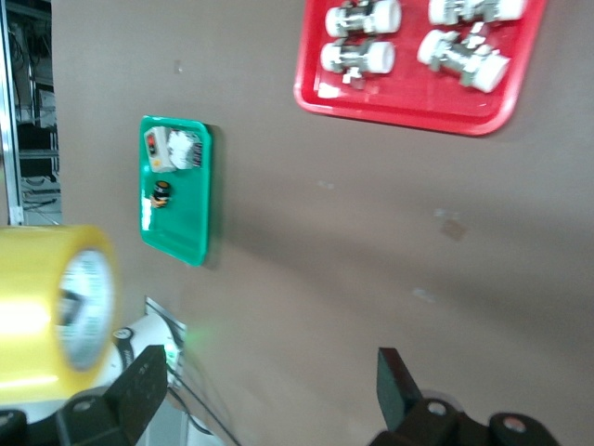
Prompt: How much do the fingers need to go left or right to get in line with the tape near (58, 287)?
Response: That's 0.122 meters to the left.

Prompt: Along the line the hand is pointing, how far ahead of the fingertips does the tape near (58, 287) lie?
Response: 0.037 meters forward.

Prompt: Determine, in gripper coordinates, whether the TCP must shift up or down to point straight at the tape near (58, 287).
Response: You'd move up.

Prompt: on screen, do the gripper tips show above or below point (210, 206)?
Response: In the picture, the gripper tips are below point (210, 206).

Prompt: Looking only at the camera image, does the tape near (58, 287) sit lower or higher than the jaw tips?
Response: The tape near (58, 287) is higher in the camera image.

